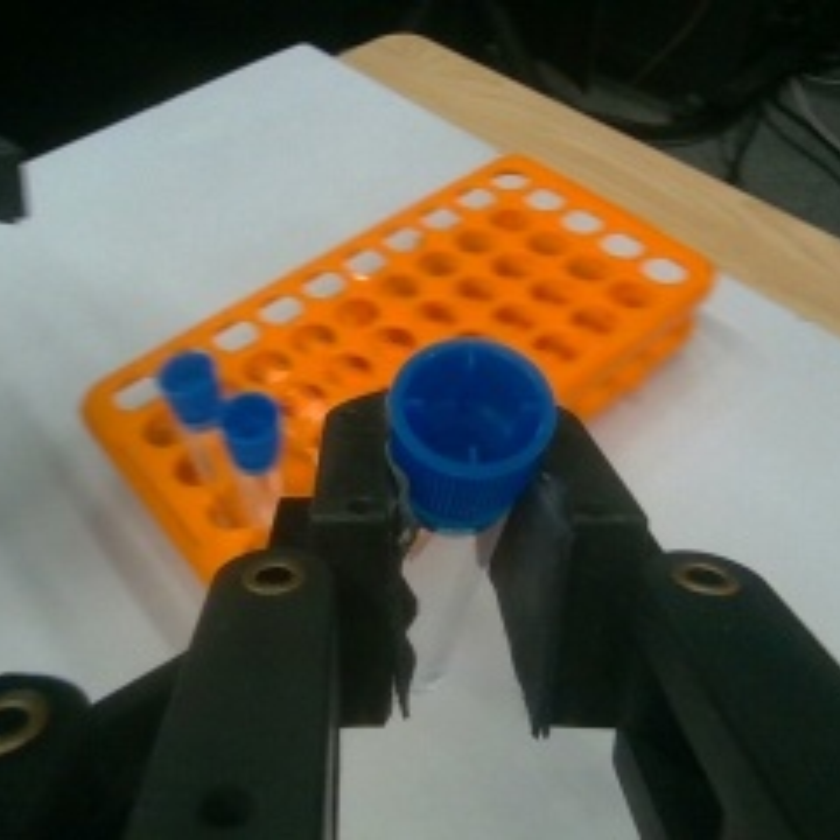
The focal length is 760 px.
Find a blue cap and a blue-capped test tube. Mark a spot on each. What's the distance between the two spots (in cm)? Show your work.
Blue cap: at (470, 407), depth ~ 8.7 cm
Blue-capped test tube: at (187, 376), depth ~ 20.1 cm
Gap across the image ~ 6.1 cm
Depth gap = 20.1 - 8.7 = 11.4 cm
Straight-line distance = sqrt(gap across the image**2 + depth gap**2) = sqrt(6.1**2 + 11.4**2) = 12.9 cm
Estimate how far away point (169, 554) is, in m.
0.30
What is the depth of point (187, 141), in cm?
48.9
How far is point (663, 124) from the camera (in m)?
1.58
